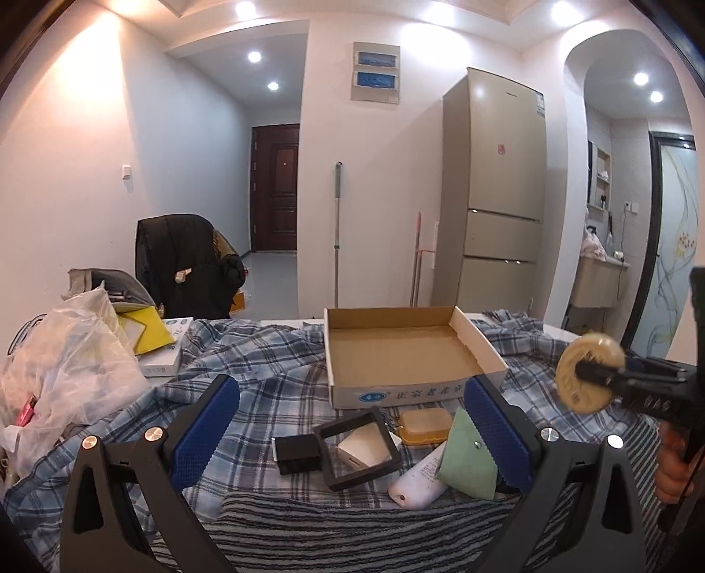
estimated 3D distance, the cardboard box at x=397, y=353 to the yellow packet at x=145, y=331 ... 16.7 inches
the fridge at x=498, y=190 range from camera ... 46.5 inches
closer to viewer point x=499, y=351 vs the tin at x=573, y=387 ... the tin at x=573, y=387
